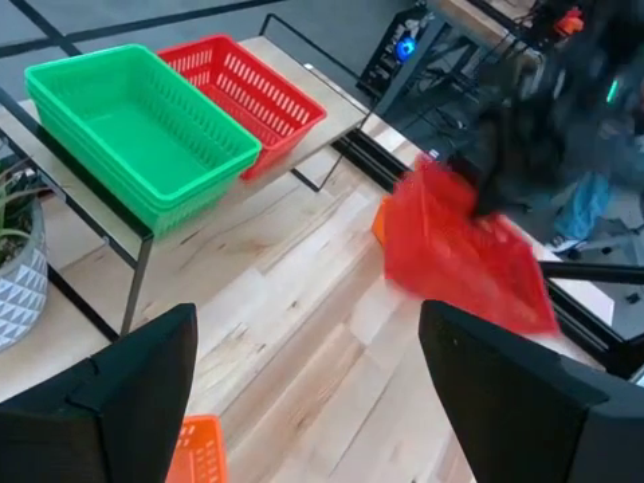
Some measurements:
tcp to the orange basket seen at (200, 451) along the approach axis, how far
21.2 cm
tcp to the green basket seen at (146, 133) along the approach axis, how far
31.8 cm
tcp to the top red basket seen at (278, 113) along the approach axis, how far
40.1 cm
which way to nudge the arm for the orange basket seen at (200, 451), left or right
Left
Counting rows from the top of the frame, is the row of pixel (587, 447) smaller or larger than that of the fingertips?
Larger
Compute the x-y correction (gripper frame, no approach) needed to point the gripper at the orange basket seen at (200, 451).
Left 7.3 cm and down 25.7 cm
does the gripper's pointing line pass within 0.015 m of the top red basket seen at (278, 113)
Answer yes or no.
No
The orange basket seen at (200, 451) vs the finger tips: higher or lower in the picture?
Lower
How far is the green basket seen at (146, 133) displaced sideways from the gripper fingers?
Left 12.5 cm
